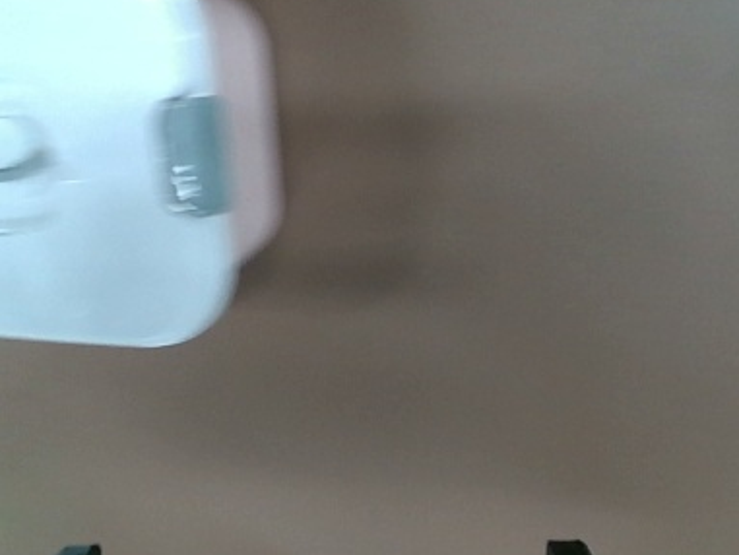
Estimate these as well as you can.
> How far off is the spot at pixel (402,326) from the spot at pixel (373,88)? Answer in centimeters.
17.8 cm
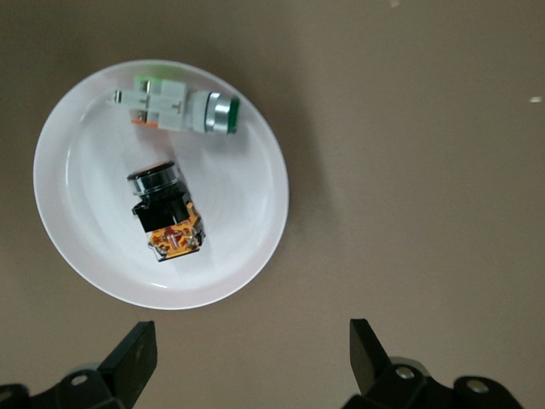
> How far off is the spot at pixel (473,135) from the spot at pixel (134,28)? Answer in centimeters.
26.0 cm
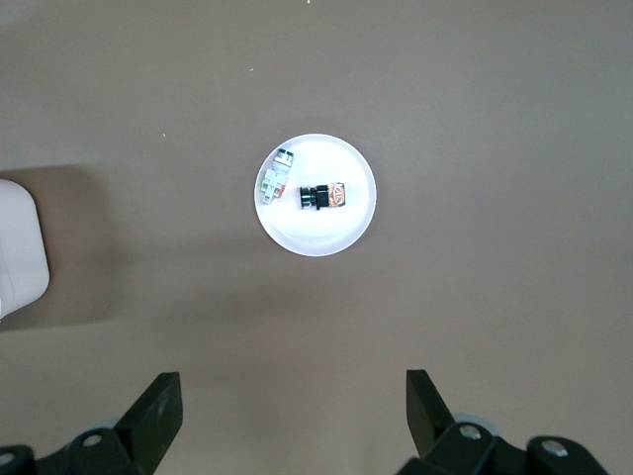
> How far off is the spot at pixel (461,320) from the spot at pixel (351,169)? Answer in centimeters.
30.0 cm
